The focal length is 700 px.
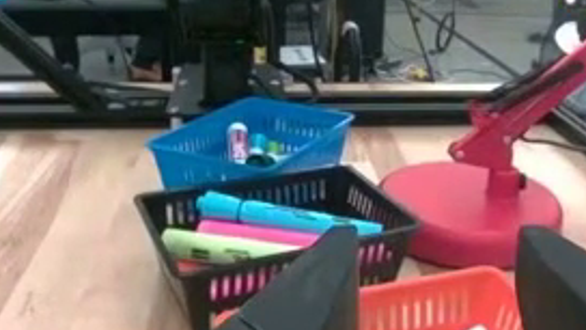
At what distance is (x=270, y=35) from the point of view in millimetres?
744

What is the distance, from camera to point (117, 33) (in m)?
1.142

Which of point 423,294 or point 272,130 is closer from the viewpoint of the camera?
point 423,294

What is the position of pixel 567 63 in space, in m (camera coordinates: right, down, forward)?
(0.202, -0.074, 0.490)

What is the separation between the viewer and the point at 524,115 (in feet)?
1.641

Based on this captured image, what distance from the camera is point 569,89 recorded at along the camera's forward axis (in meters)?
0.498

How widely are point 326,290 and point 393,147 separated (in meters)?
0.630

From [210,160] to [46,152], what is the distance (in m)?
0.236

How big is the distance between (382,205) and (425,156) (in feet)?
0.742

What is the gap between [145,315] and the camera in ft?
1.425

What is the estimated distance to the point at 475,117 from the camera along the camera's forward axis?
513mm

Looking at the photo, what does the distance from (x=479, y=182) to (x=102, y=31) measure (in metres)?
0.767

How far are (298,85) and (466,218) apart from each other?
0.380 meters

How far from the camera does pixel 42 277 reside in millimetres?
479

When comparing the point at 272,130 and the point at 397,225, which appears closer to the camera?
the point at 397,225

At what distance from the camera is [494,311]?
0.362 m

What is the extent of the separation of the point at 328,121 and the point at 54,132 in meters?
0.296

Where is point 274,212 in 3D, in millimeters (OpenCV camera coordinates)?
(-10, 29, 448)

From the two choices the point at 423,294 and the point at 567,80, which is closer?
the point at 423,294

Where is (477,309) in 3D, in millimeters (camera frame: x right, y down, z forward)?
(99, 77, 367)

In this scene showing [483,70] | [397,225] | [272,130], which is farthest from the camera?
[483,70]

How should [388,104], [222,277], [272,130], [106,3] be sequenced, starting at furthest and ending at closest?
[106,3], [388,104], [272,130], [222,277]

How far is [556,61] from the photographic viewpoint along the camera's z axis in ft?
1.638
